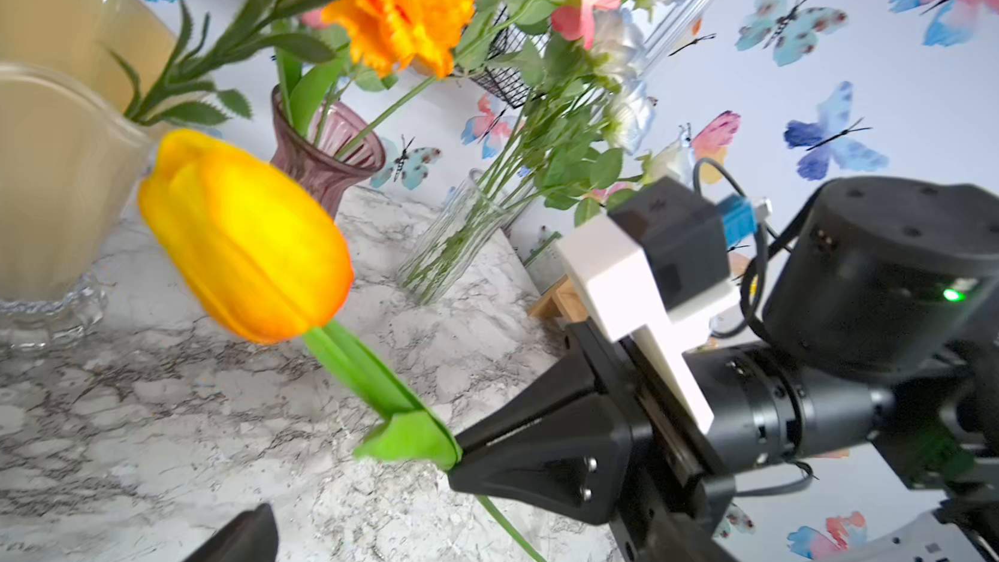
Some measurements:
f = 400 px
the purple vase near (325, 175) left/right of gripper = Left.
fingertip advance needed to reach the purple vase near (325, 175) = 26.6 cm.
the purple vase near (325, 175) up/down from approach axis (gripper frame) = Up 2.9 cm.
